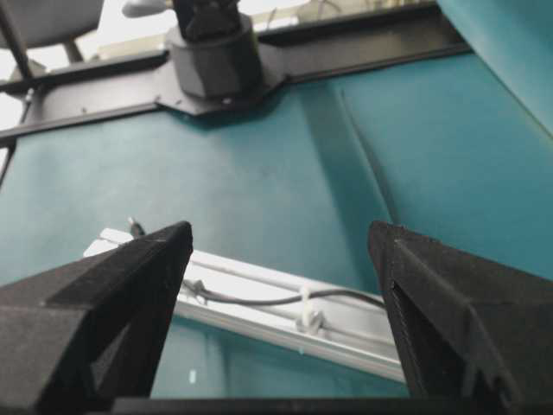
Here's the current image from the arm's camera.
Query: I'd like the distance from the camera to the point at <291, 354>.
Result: 0.489 metres
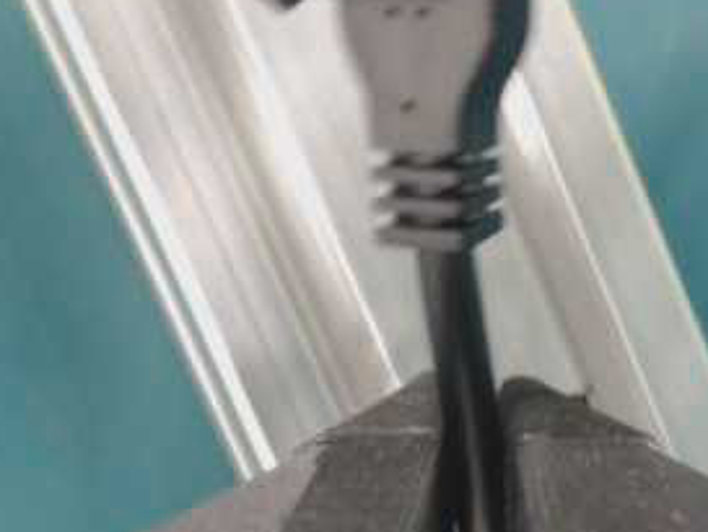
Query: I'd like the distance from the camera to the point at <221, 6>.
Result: 0.206 metres
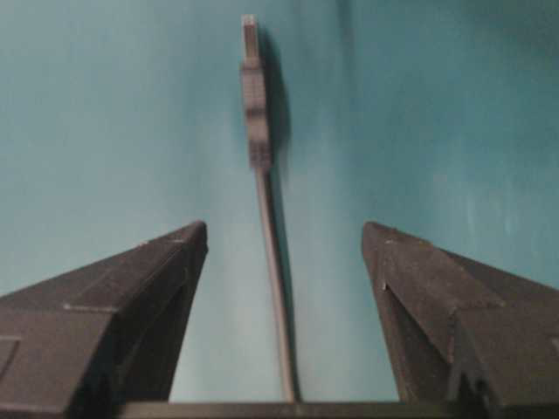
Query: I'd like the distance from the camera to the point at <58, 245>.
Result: 0.215 metres
